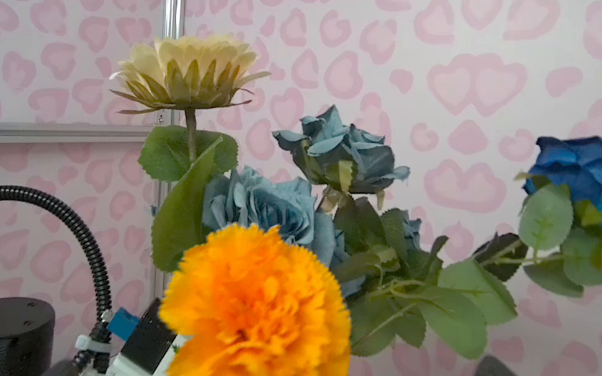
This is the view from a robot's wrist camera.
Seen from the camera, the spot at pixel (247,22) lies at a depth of 76.4 cm.
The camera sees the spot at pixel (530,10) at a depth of 52.1 cm.
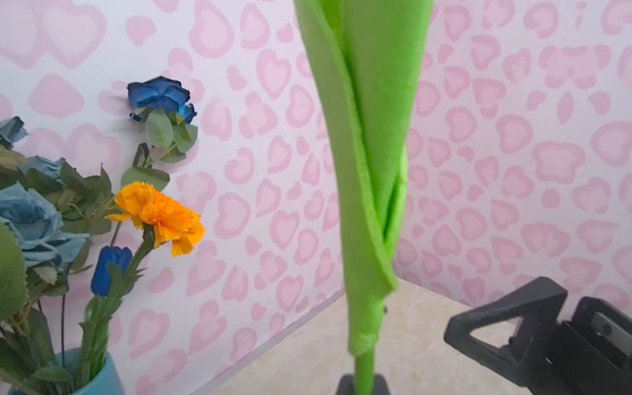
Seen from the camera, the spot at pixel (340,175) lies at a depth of 7.3 cm.
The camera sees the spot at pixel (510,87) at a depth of 65.1 cm.
